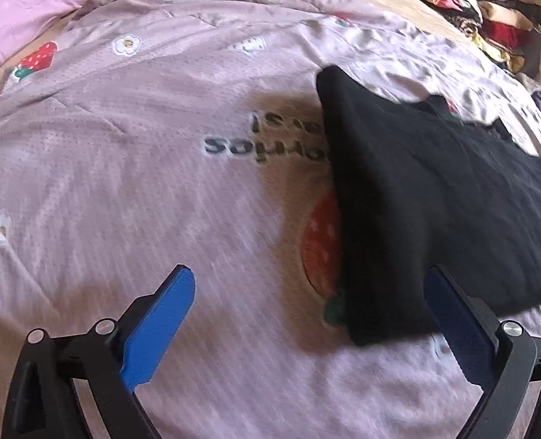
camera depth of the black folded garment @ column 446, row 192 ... 18.5 centimeters
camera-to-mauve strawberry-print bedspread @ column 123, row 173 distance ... 17.2 centimeters
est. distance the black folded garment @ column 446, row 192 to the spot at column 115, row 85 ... 29.5 centimeters
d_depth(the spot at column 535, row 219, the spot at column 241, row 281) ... 4.5 centimeters
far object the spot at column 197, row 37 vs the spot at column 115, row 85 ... the spot at column 197, row 37
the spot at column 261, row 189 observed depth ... 18.6 centimeters
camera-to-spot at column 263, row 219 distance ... 17.5 centimeters
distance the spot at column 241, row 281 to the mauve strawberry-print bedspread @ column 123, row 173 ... 10.7 centimeters
